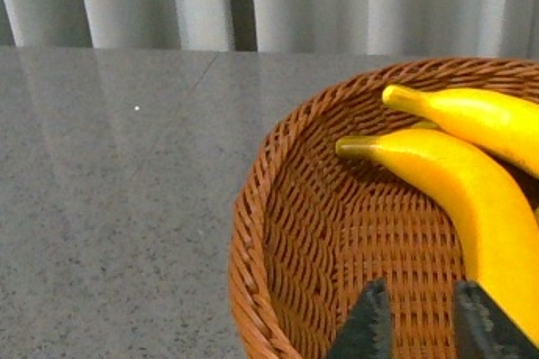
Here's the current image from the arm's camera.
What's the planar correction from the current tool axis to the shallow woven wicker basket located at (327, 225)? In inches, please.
left 0.8, then down 5.5
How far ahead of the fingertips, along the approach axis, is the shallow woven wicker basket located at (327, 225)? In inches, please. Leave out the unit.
8.2
